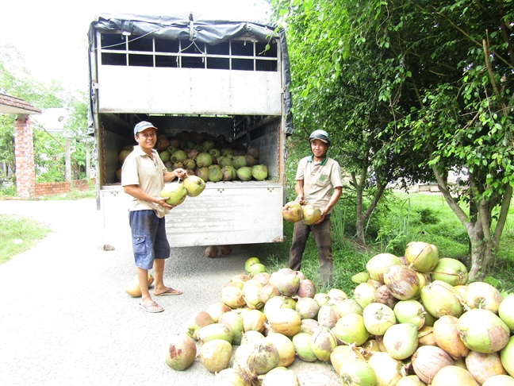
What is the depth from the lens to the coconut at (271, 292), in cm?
328.7
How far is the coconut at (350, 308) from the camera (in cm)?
288.9
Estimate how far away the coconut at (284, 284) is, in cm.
329.8
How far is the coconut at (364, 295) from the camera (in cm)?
296.8
